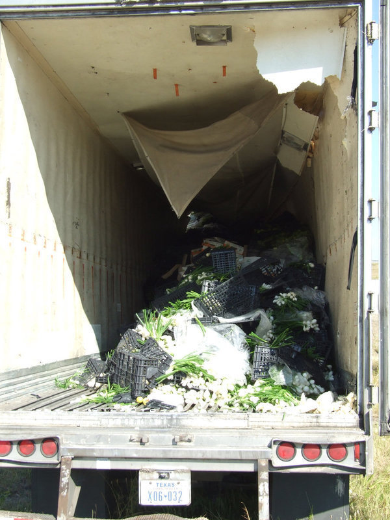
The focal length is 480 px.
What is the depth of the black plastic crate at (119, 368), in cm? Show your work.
Opposite edges: (121, 348), (121, 387)
Real size ≈ 31.0 cm
Apparent size = 387 - 348 = 39 px
Depth = focal length · real size / apparent size = 480 · 31.0 / 39 = 381.5 cm
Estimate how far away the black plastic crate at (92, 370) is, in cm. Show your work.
Opposite edges: (78, 378), (106, 378)
Real size ≈ 24.6 cm
Apparent size = 106 - 78 = 28 px
Depth = focal length · real size / apparent size = 480 · 24.6 / 28 = 421.7 cm
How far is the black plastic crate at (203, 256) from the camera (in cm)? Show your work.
Opposite edges: (191, 260), (212, 261)
Real size ≈ 24.9 cm
Apparent size = √((212 - 191)² + (261 - 260)²) = 21 px
Depth = focal length · real size / apparent size = 480 · 24.9 / 21 = 569.1 cm
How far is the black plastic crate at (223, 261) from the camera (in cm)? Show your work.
Opposite edges: (224, 247), (224, 274)
Real size ≈ 31.0 cm
Apparent size = 274 - 247 = 27 px
Depth = focal length · real size / apparent size = 480 · 31.0 / 27 = 551.1 cm
